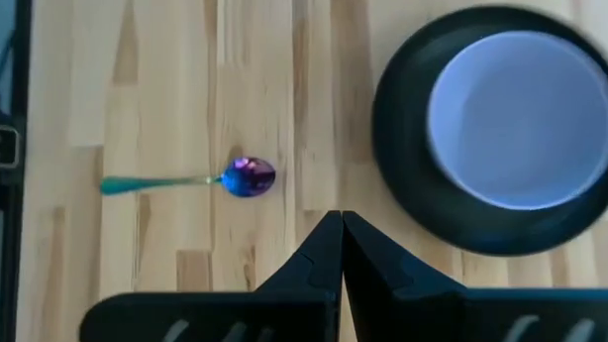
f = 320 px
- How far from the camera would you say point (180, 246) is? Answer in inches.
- Approx. 14.2 in
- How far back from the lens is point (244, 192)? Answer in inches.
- Approx. 13.7 in
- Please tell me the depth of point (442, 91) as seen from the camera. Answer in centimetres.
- Approx. 32.9 cm
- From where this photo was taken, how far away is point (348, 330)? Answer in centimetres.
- Approx. 34.0 cm
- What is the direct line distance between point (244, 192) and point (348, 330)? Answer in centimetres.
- Approx. 18.4 cm
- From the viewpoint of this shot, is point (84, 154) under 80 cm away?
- Yes
